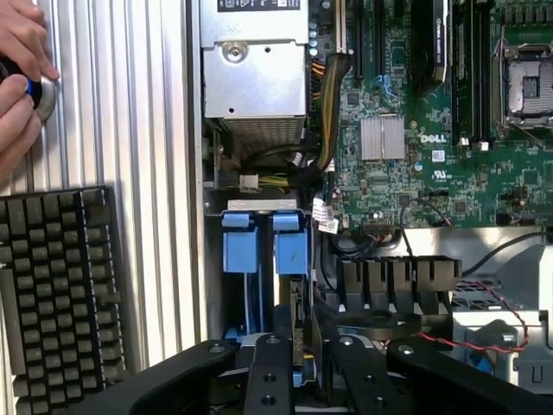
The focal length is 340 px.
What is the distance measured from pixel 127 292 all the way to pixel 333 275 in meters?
0.235

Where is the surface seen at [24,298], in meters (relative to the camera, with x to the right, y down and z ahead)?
(-0.266, 0.092, 0.355)

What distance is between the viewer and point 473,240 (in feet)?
1.206

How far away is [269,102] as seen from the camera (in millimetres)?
210

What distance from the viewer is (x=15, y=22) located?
33.6 centimetres

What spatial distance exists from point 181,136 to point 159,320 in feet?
0.701

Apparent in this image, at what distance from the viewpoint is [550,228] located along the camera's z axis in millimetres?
364

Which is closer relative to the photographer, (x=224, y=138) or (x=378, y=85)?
(x=224, y=138)

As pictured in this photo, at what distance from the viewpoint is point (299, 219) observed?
0.738 ft

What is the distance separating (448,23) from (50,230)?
0.423 m

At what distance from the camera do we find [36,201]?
13.85 inches

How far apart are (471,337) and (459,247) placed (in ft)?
0.409

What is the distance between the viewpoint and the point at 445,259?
0.942ft

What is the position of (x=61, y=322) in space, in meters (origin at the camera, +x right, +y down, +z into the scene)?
(-0.226, 0.117, 0.354)

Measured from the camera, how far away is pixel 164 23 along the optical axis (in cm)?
38.0

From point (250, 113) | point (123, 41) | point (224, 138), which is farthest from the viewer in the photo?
point (123, 41)

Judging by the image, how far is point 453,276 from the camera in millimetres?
282

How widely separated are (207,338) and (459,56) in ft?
1.148

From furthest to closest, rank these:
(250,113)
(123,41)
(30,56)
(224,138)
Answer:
(123,41)
(30,56)
(224,138)
(250,113)

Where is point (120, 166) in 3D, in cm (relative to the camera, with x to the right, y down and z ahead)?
(-17.7, -5.1, 38.6)

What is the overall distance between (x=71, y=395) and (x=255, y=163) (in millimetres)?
317

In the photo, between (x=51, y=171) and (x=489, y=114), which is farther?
(x=51, y=171)
